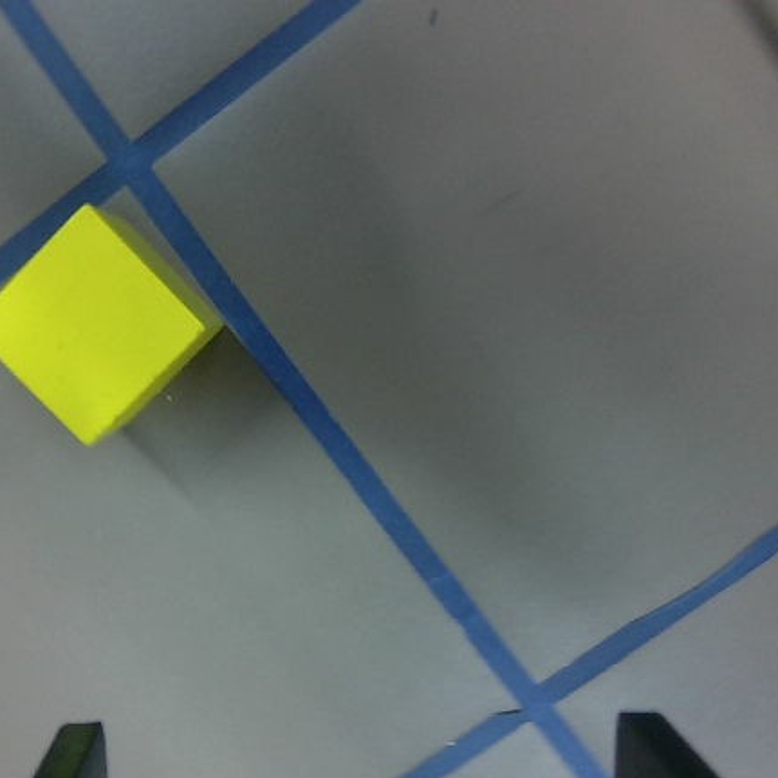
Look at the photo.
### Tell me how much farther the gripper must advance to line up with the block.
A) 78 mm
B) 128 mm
A

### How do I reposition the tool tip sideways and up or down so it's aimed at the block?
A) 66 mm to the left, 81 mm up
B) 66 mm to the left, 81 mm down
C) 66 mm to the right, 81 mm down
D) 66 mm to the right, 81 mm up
A

